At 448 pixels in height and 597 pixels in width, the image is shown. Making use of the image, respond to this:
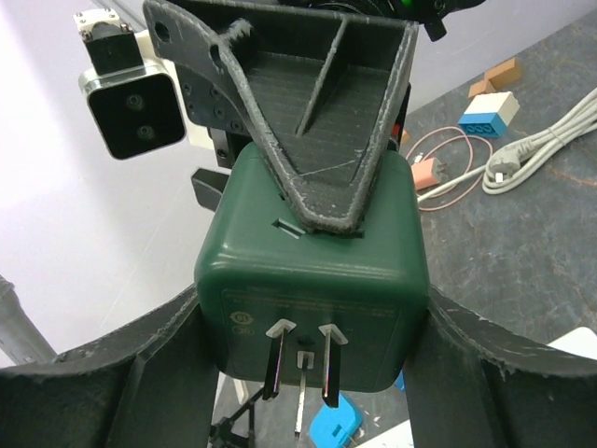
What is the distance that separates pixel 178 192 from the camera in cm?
83.8

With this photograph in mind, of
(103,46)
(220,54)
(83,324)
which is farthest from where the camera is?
(83,324)

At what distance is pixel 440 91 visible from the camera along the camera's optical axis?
0.78m

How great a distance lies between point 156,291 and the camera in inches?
29.55

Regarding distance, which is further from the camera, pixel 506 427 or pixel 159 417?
pixel 159 417

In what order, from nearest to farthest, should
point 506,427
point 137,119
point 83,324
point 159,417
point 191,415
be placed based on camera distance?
point 506,427 < point 159,417 < point 191,415 < point 137,119 < point 83,324

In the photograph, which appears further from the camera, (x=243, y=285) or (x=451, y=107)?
(x=451, y=107)

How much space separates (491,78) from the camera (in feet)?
2.05

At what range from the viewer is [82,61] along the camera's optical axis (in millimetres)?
768

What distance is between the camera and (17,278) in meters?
0.62

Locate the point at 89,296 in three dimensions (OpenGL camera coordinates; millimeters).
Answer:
(-345, -119, -677)

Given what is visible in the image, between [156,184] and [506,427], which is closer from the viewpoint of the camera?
[506,427]

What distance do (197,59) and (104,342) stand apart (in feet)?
0.34

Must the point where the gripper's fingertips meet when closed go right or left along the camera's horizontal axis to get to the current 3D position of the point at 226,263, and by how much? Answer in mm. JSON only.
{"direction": "left", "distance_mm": 21}

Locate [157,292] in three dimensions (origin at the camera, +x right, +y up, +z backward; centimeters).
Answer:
(-25.9, -12.6, -75.1)

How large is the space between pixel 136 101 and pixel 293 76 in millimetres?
106

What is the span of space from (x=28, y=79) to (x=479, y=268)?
2.553ft

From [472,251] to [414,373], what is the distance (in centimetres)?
42.2

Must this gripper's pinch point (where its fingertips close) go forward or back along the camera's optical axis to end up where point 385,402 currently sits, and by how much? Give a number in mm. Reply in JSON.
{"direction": "forward", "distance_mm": 313}

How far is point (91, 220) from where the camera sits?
2.344ft

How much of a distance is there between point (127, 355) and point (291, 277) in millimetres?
37

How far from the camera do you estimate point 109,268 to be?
71.1 cm

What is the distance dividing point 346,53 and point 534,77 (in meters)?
0.60

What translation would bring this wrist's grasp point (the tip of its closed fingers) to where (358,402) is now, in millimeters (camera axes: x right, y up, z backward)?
(70, -201, -342)

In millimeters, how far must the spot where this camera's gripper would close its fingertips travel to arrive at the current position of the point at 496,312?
353

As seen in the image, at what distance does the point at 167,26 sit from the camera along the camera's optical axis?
0.15 metres

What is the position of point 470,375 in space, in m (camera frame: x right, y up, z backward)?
(0.032, -0.028, -0.073)
